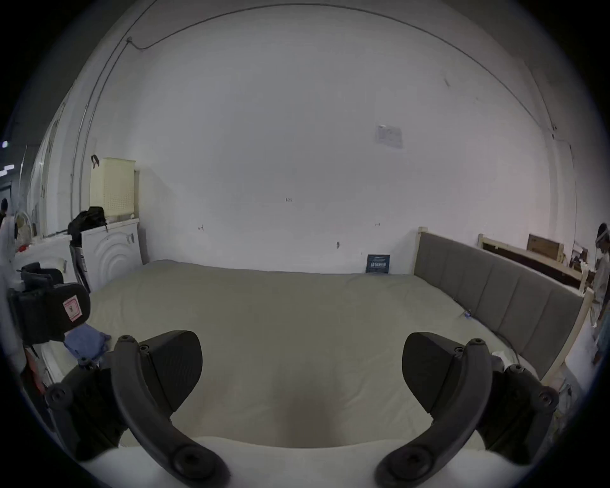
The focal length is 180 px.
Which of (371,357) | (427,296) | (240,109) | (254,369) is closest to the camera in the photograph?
(254,369)

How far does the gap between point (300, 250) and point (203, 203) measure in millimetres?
754

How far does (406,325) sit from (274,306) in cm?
54.8

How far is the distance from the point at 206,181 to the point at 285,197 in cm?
57.2

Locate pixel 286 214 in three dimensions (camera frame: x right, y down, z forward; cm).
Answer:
(-12.0, -18.8, 114.4)

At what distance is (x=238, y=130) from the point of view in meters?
1.009

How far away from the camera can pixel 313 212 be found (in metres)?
1.143

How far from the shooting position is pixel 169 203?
1.107 metres

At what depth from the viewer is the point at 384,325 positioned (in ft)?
1.967

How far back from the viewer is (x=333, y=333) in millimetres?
574

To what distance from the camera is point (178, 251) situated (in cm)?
118.4

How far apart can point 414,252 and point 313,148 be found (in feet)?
3.375

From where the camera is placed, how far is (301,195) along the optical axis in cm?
111.9

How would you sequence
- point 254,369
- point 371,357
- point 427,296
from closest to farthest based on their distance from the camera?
point 254,369 → point 371,357 → point 427,296

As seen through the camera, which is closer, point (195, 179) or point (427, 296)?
point (427, 296)

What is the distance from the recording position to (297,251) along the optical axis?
3.918ft

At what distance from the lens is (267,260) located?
1.203m

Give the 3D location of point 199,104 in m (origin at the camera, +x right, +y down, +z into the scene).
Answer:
(-0.801, -1.054, 0.934)

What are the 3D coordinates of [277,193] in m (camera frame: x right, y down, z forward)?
(-0.176, -0.323, 1.113)

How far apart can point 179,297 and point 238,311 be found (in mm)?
322

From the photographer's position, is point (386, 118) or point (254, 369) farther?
point (386, 118)

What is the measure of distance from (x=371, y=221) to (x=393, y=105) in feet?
3.031

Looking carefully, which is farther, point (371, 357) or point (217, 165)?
point (217, 165)
